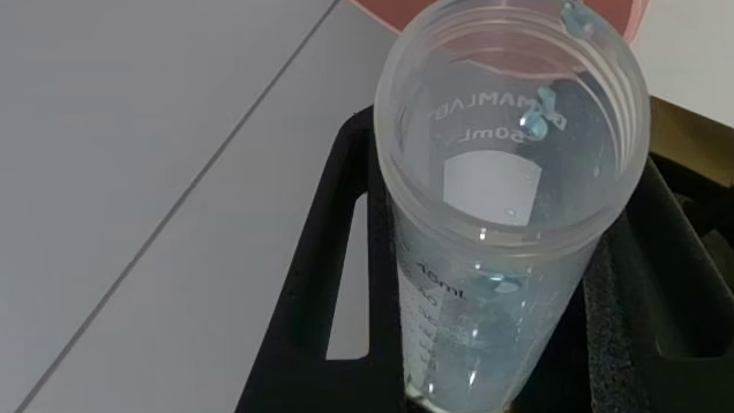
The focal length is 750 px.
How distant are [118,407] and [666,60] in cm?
35.0

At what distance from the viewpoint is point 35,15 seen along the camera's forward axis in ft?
0.948

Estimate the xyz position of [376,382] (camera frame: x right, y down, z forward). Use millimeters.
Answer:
(1, 18, 78)

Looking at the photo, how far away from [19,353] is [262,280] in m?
0.173

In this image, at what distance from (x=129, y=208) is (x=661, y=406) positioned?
33.9 centimetres

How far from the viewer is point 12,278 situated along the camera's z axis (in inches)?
13.43

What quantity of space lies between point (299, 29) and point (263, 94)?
42 millimetres

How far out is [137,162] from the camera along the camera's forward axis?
36.9cm

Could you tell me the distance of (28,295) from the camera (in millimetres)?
352

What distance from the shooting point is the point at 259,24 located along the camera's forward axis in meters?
0.391

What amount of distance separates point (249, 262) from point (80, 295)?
0.126 m

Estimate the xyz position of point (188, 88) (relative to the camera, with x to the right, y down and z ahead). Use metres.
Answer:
(-0.087, -0.059, 0.373)

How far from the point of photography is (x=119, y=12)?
31.8 cm

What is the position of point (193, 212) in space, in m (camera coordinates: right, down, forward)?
(-0.094, 0.003, 0.418)

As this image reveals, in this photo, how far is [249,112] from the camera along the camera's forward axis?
1.370 feet

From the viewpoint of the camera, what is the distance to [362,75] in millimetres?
495

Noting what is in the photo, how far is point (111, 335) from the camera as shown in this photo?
409mm
